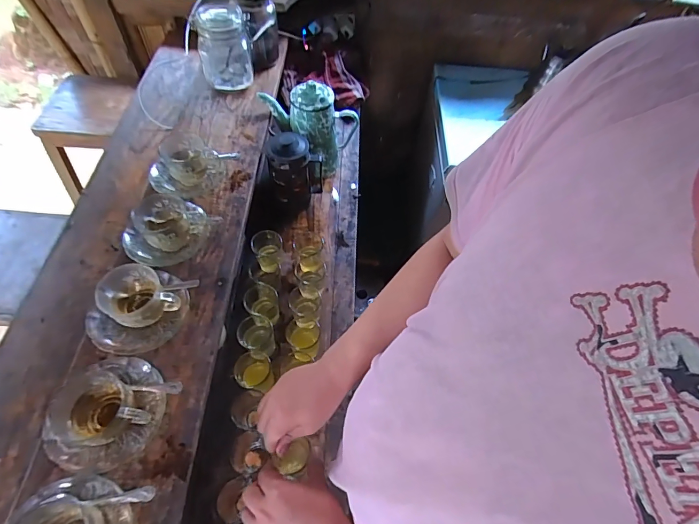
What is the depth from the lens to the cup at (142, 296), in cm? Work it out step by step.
Edges: (94, 299), (181, 299)
Real span parallel to the image plane ≈ 12.9 cm
Apparent span = 181 - 94 = 87 px
Focal length ≈ 390 px
Distance from the camera = focal length × real span / apparent span = 390 × 12.9 / 87 = 57.8 cm
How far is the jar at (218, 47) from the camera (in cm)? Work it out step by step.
Edges: (212, 2), (232, 92)
Real span parallel to the image plane ≈ 21.3 cm
Apparent span = √((232 - 212)² + (92 - 2)²) = 92 px
Distance from the camera = focal length × real span / apparent span = 390 × 21.3 / 92 = 90.3 cm
